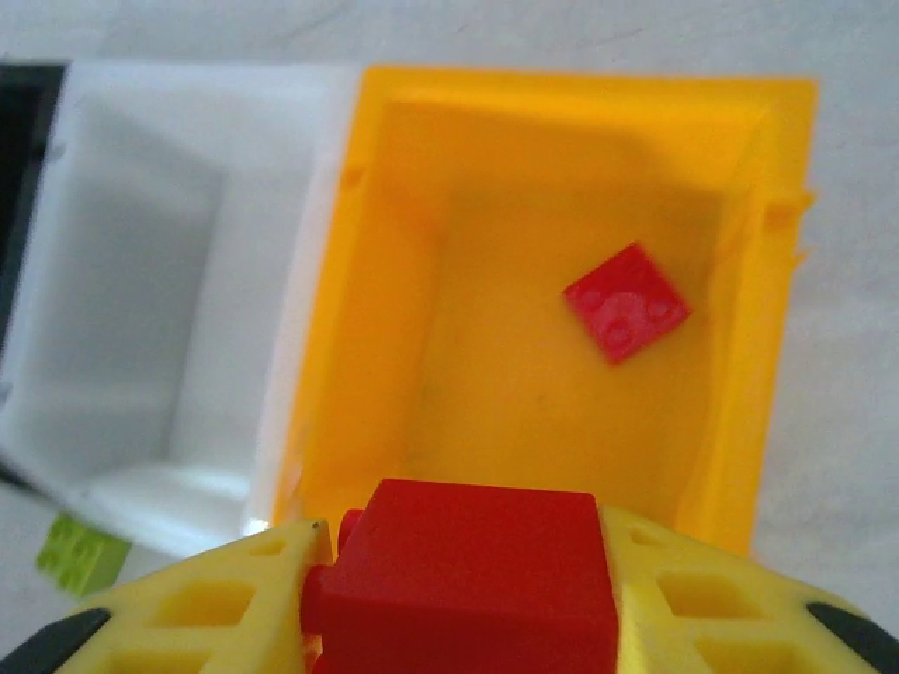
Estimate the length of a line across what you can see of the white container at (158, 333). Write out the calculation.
Real size ~ 18.2 cm
Edge pixels: (116, 532), (211, 66)
Size in the image = sqrt((211 - 116)**2 + (532 - 66)**2) = 476 px
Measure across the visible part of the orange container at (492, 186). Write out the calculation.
Real size ~ 12.1 cm
Edge pixels: (320, 287), (782, 316)
Size in the image = sqrt((782 - 320)**2 + (316 - 287)**2) = 463 px
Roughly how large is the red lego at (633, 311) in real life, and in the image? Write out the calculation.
Real size ~ 3.2 cm
Edge pixels: (601, 265), (653, 340)
Size in the image = sqrt((653 - 601)**2 + (340 - 265)**2) = 91 px
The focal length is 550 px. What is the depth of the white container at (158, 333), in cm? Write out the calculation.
Depth = focal length * real size / size in the image = 550 * 18.2 / 476 = 21.0 cm
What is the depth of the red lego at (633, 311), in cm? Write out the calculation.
Depth = focal length * real size / size in the image = 550 * 3.2 / 91 = 19.3 cm
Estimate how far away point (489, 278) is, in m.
0.222
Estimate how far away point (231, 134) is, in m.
0.213
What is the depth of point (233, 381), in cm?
25.5
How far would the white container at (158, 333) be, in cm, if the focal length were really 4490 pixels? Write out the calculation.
Depth = focal length * real size / size in the image = 4490 * 18.2 / 476 = 171.7 cm
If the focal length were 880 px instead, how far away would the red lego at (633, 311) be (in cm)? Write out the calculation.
Depth = focal length * real size / size in the image = 880 * 3.2 / 91 = 30.9 cm
